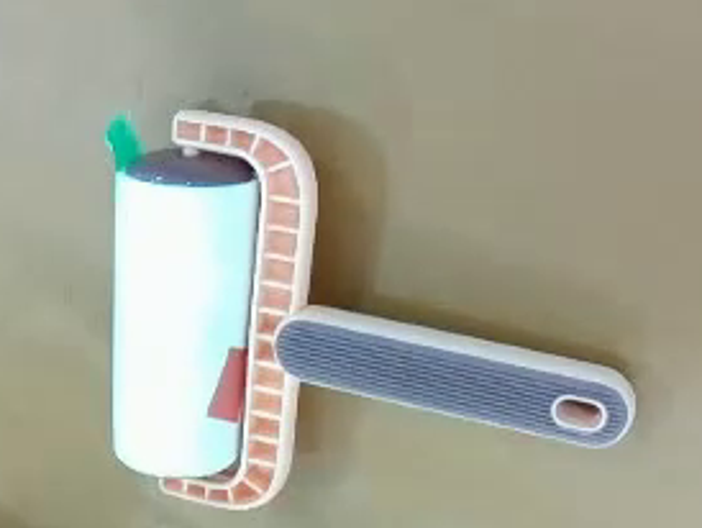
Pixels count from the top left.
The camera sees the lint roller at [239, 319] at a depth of 28.8cm.
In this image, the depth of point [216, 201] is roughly 26.9cm.
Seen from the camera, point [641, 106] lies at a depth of 26.9cm.
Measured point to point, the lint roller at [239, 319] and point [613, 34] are 14.4cm apart.
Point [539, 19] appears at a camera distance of 27.3cm.
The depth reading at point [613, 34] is 26.6cm.
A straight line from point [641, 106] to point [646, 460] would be 11.8cm long.
